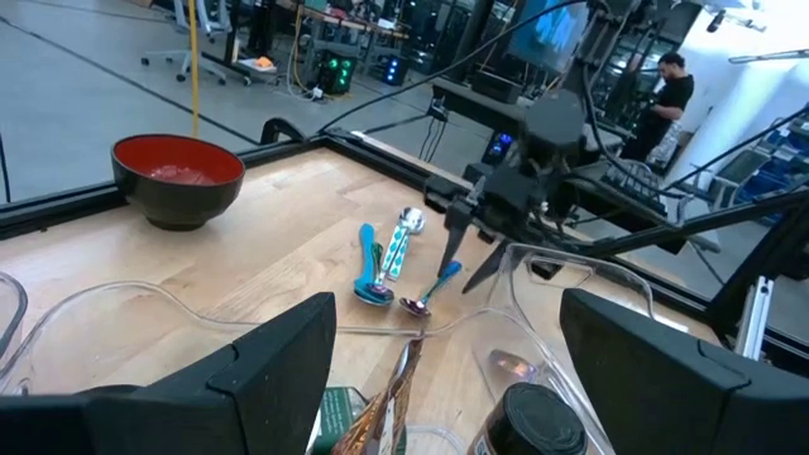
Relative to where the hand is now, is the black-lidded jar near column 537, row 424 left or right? right
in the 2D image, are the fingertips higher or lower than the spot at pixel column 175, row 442 higher
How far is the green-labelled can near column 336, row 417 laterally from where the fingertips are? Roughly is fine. left 5 centimetres
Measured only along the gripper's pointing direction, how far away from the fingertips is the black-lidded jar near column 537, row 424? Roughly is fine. around 6 centimetres
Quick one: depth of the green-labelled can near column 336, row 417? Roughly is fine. around 23 centimetres
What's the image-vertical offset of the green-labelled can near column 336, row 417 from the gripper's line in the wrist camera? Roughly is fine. down 12 centimetres
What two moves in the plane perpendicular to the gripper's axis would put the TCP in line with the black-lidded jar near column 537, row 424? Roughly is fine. right 5 centimetres and down 10 centimetres
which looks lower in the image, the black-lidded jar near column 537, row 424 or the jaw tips the black-lidded jar near column 537, row 424
